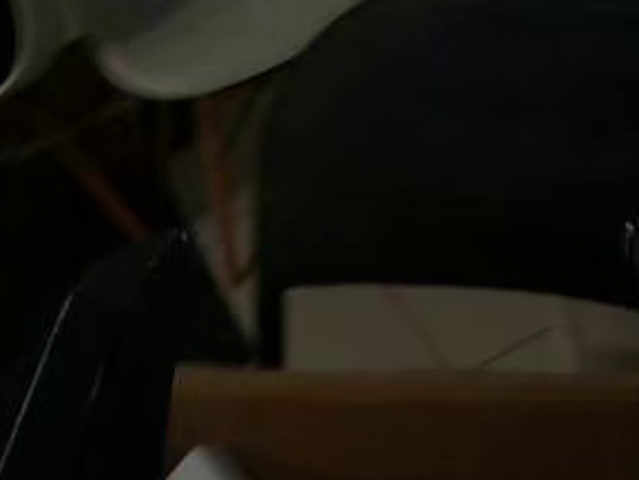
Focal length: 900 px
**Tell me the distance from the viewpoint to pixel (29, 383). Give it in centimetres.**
8.0

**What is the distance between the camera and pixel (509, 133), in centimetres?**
45.2

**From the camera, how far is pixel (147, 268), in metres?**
0.097

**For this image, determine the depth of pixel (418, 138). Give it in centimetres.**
47.6

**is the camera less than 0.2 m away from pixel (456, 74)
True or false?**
False

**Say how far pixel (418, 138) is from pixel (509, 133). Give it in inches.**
2.0

